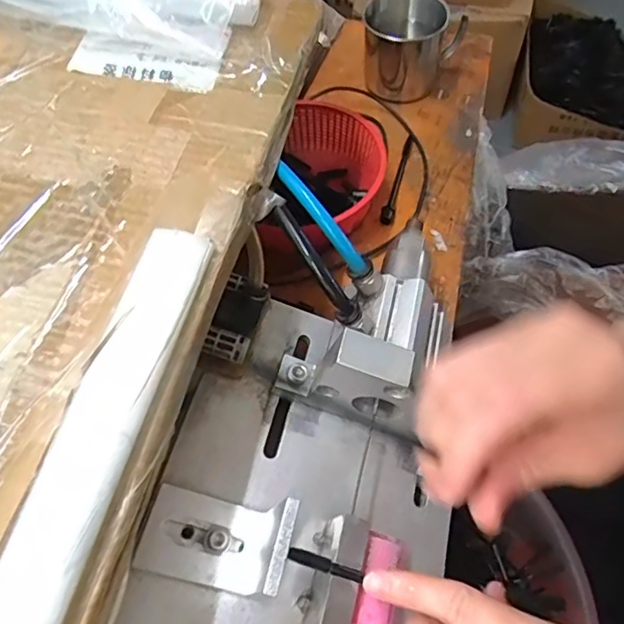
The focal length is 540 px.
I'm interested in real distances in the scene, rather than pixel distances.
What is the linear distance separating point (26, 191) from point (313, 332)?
16.8 centimetres

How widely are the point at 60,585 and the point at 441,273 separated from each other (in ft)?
1.008

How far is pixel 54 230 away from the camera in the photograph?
0.255 meters

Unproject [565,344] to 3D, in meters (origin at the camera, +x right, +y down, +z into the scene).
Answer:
(0.089, 0.011, 0.186)

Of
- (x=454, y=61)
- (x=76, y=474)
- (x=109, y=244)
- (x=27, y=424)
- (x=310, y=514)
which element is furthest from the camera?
(x=454, y=61)

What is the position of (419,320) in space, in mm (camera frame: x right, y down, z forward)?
(57, 4, 282)

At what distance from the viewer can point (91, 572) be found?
18.7 centimetres

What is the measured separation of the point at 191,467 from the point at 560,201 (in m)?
0.766

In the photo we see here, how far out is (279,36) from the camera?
318 mm

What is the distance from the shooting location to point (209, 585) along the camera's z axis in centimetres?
25.7

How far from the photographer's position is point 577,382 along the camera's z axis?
17.1 centimetres

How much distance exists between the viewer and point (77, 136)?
0.928ft

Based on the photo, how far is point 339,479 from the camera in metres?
0.298

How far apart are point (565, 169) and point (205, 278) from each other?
78.0 cm

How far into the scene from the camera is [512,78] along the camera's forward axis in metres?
1.312

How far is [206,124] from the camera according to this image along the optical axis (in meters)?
0.285

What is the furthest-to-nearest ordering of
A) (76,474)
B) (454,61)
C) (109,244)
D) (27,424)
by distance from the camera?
1. (454,61)
2. (109,244)
3. (27,424)
4. (76,474)

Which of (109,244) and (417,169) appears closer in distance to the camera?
(109,244)

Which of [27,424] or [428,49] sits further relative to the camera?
[428,49]

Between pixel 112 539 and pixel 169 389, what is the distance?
0.055m

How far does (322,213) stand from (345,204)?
0.143 m

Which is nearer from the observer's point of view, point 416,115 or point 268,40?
point 268,40

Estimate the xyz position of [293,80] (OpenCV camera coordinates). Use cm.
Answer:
(-1.0, -13.1, 30.3)
